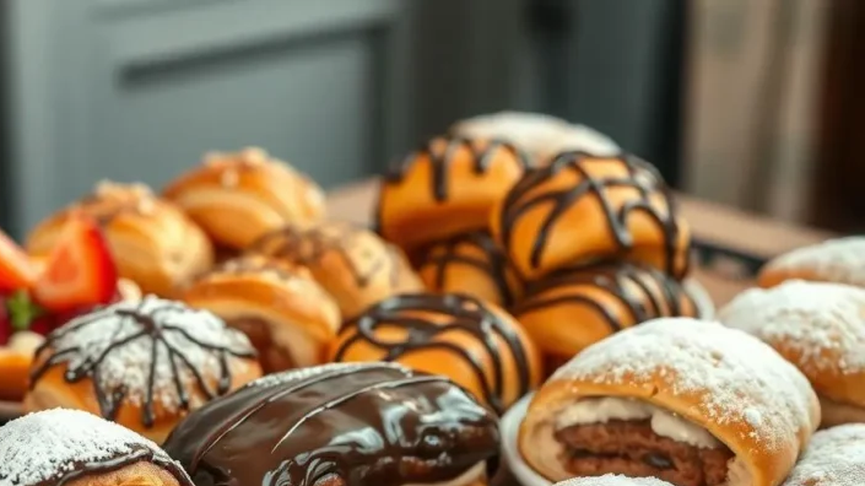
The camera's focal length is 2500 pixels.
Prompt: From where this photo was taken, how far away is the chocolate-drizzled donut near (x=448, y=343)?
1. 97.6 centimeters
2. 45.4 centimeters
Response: 1. 97.6 centimeters

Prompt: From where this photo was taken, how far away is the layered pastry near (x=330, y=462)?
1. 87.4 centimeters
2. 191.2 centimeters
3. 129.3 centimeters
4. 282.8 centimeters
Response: 1. 87.4 centimeters

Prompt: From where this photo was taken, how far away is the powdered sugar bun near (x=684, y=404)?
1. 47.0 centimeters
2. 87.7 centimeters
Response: 2. 87.7 centimeters

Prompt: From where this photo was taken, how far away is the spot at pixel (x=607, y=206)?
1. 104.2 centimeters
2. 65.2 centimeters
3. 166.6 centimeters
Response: 1. 104.2 centimeters

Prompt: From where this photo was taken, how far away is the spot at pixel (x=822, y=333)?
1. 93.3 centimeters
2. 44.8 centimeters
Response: 1. 93.3 centimeters

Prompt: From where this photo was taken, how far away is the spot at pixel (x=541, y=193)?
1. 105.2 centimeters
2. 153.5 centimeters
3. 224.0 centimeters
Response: 1. 105.2 centimeters

